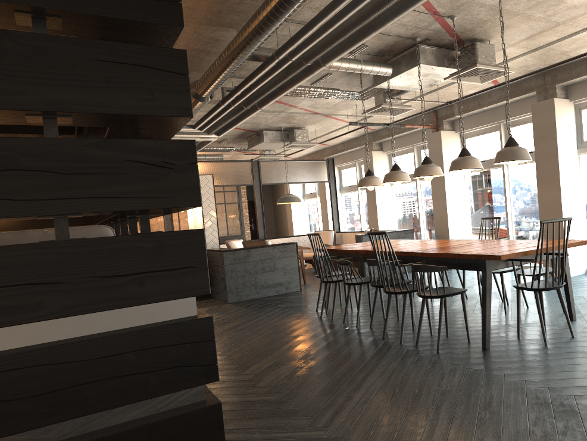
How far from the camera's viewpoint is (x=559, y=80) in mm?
6505

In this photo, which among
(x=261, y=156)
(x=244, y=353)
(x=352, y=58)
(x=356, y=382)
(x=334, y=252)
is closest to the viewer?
(x=356, y=382)

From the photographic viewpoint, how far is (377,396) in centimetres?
325

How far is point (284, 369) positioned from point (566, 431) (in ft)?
8.00

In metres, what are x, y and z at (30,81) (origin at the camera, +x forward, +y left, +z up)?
(2.20, 0.92, 0.51)

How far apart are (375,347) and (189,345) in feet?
8.07

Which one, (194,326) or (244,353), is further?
(244,353)

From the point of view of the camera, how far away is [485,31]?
513cm

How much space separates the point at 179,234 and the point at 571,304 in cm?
363

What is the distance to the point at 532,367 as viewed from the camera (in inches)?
126

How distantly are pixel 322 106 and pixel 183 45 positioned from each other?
341cm

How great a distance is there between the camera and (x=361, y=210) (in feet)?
44.0

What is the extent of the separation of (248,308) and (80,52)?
562 cm

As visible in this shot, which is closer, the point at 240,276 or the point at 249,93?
the point at 249,93

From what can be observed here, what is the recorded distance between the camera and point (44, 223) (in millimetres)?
6996

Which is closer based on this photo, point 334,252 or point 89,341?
point 89,341

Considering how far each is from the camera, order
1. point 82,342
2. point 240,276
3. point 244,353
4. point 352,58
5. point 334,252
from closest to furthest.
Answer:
point 82,342
point 244,353
point 352,58
point 334,252
point 240,276

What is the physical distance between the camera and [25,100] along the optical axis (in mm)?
2194

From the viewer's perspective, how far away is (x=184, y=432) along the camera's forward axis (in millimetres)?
2332

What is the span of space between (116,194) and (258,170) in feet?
35.2

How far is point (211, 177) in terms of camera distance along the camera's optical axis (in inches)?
374

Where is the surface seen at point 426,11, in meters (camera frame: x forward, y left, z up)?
(4.65, -1.24, 2.02)

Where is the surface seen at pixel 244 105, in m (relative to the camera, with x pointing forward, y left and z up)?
(6.89, 0.58, 1.47)
